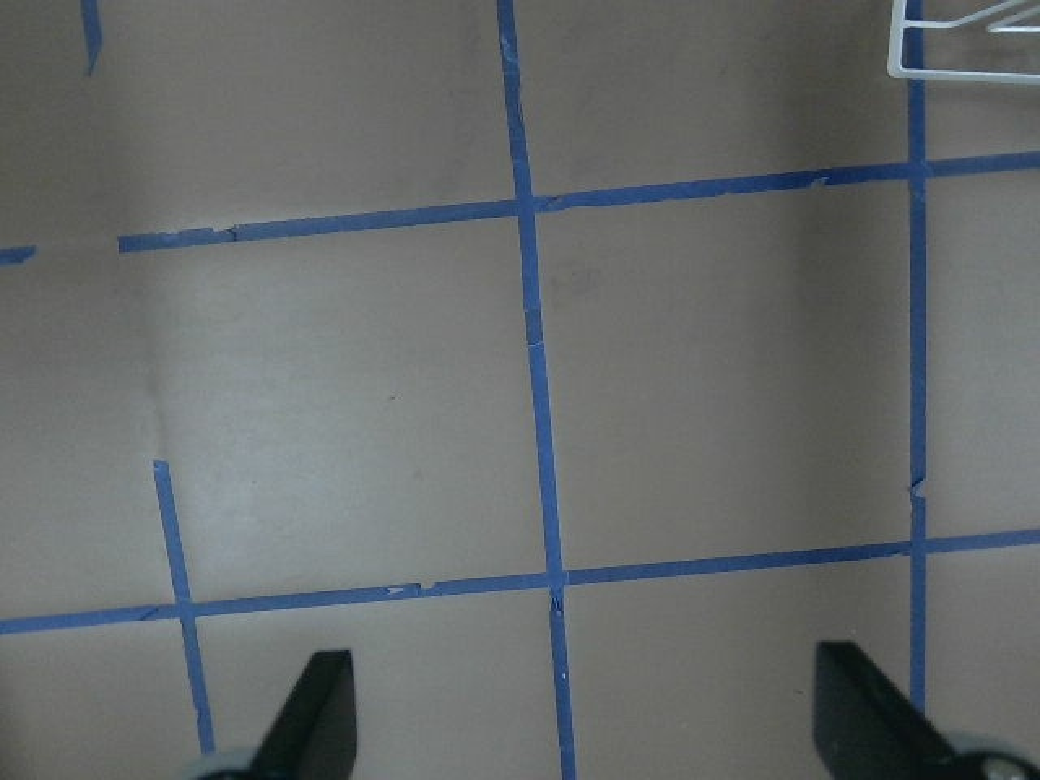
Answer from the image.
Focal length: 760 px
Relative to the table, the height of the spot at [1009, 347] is 0.0cm.
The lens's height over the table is 47.2cm.
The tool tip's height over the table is 32.3cm.
